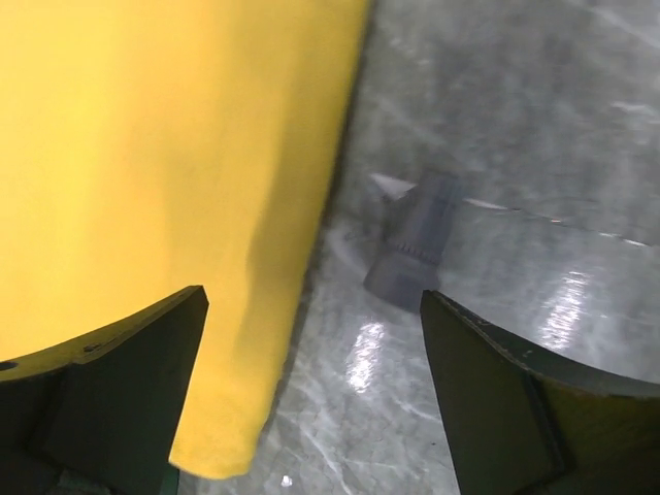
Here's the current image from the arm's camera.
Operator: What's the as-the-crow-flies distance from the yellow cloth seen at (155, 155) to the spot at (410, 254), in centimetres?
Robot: 13.0
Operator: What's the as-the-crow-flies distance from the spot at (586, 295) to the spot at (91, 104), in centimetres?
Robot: 24.7
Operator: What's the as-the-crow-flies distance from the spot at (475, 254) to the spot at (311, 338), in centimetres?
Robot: 9.4
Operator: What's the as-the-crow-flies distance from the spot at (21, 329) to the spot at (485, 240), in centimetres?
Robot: 24.7
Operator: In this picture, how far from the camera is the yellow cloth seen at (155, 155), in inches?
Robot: 7.4
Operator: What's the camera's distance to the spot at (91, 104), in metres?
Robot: 0.192
